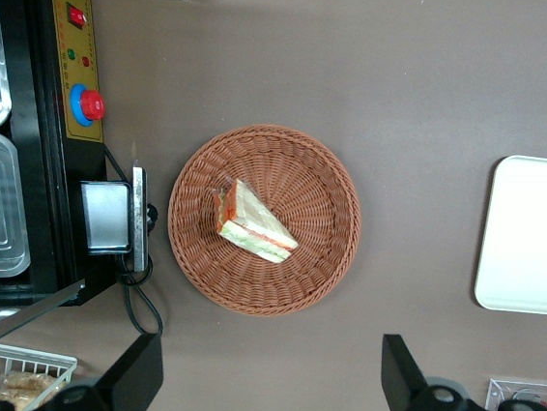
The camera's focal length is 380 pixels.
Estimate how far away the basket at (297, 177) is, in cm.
57.7
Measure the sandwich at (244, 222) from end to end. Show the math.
Physical size ≈ 14.4 cm
Edges: (218, 193), (280, 262)
Size in the image = √((280 - 218)² + (262 - 193)²) = 93 px
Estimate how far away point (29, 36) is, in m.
0.45
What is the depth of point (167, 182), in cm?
61.2
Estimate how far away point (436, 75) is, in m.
0.60
